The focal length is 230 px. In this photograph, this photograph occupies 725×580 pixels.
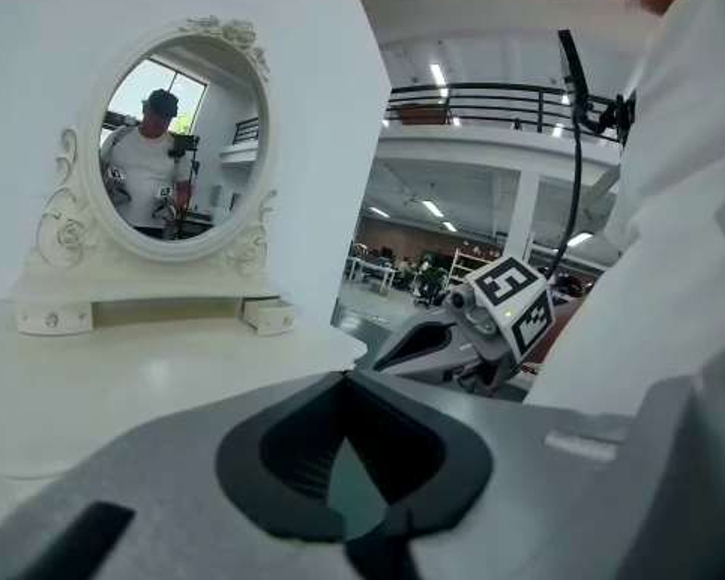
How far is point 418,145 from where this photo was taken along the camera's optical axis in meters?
2.98

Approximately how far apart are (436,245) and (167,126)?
6199 mm

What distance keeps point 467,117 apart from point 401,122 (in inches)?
44.02

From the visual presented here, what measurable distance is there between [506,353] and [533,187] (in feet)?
10.16

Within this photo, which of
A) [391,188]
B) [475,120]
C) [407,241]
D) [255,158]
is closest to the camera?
[255,158]

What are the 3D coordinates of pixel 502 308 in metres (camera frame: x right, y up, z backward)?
(0.132, -0.019, -0.202)

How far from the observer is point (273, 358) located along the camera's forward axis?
51.9 cm

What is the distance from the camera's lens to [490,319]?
8.70 inches

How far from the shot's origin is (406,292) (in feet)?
20.37

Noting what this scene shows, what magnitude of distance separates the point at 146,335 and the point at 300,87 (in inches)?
35.92

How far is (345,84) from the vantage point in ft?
2.60

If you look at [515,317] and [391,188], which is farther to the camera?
[391,188]

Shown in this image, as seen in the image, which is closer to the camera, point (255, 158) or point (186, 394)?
point (186, 394)

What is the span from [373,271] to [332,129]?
5.32m

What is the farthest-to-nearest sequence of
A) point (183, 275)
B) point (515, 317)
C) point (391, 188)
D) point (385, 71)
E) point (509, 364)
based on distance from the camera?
point (391, 188) → point (385, 71) → point (183, 275) → point (509, 364) → point (515, 317)

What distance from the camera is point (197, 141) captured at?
0.46 m

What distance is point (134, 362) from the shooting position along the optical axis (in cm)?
29.7

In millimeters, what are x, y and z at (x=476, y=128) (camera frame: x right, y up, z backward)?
(1568, 2069, -2436)

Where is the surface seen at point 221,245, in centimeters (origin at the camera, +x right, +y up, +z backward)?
(-42.5, 12.9, -59.5)

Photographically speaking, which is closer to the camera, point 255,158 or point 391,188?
point 255,158

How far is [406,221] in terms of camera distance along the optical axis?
18.959ft

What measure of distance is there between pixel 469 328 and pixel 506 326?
0.172 ft

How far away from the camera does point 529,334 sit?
202mm
